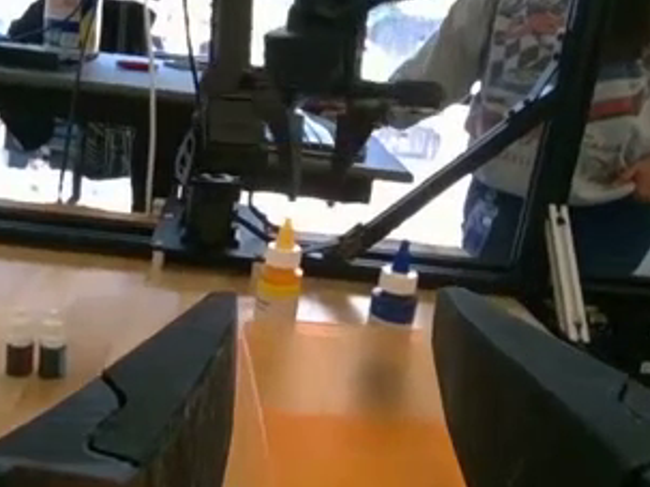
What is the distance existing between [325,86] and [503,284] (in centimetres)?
40.3

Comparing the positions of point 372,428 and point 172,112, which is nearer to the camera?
point 372,428

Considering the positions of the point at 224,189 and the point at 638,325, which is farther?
the point at 638,325

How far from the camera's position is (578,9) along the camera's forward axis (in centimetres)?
74.7

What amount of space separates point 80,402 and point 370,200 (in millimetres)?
981

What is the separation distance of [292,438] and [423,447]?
0.090 m

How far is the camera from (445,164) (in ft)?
2.569

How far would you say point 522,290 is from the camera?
31.90 inches

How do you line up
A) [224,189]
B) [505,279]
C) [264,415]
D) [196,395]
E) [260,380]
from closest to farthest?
[196,395]
[264,415]
[260,380]
[224,189]
[505,279]

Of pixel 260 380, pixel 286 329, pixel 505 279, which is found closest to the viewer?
pixel 260 380

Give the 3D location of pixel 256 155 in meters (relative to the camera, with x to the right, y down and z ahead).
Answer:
(-0.072, -0.091, 0.710)

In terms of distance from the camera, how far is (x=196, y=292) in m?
0.682

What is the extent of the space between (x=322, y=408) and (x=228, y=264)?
27.1 centimetres

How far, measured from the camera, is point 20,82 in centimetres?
98.5

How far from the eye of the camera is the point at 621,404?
71mm

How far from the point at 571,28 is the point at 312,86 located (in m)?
0.387

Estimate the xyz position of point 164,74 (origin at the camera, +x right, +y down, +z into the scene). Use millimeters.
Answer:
(-281, -294, 1171)

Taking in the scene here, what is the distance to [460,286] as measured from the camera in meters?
0.807

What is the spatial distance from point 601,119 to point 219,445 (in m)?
1.351

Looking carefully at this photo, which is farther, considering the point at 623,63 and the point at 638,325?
the point at 623,63

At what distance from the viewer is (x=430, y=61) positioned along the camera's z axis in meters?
1.479

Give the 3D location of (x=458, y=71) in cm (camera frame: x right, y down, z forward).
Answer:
(27.3, -35.8, 145.8)

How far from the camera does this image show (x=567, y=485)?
0.070 m
